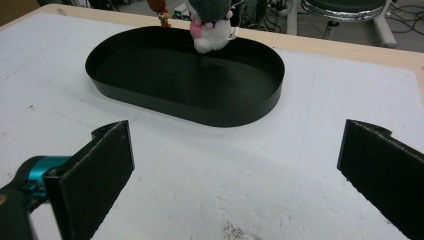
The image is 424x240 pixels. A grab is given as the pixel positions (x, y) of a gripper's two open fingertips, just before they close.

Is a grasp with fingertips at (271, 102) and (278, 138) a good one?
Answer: No

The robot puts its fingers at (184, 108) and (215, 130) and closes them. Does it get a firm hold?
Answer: No

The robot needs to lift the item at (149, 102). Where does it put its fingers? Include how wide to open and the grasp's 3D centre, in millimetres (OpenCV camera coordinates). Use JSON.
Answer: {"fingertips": [[196, 137], [201, 103]], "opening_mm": 54, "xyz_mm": [-15, 0, 263]}

